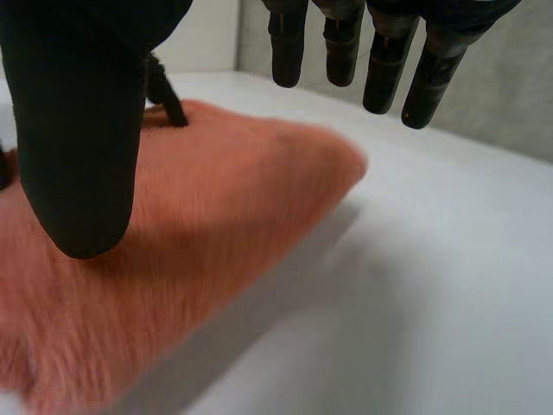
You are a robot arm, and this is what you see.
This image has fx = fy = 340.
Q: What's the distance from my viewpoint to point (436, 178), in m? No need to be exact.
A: 0.39m
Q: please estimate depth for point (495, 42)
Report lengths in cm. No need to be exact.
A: 51cm
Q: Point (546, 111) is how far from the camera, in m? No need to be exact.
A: 0.49m
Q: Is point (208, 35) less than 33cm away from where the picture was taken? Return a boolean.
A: false
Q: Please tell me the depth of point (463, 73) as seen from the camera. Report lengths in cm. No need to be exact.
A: 55cm
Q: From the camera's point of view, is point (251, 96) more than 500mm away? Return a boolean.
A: true
